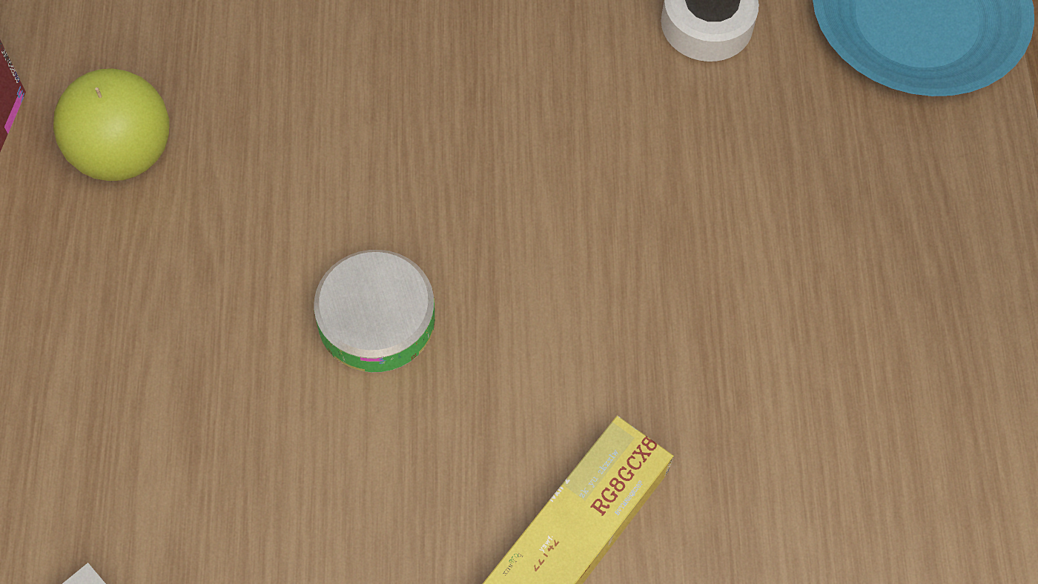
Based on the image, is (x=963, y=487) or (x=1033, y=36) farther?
(x=1033, y=36)

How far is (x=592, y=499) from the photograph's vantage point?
1.01 metres

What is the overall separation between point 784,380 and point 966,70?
0.31 meters

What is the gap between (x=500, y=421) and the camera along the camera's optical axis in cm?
107.3

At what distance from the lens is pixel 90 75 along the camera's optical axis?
1108 millimetres

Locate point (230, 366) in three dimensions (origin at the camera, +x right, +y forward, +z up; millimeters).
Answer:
(-207, 1087, -53)

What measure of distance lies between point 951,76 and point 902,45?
0.05 metres

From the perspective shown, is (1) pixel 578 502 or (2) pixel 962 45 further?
(2) pixel 962 45

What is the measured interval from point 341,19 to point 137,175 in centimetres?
21.3

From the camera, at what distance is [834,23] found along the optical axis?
1.21 m

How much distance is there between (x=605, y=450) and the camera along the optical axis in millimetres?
1027

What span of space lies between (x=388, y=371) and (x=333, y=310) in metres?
0.06

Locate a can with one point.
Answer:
[374,310]

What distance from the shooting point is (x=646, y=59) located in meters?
1.21

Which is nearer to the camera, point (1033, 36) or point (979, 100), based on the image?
point (979, 100)

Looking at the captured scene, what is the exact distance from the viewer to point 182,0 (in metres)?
1.23

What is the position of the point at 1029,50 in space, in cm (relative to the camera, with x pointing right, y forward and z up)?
(71.7, 213.3, 34.0)

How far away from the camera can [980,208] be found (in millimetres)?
1157
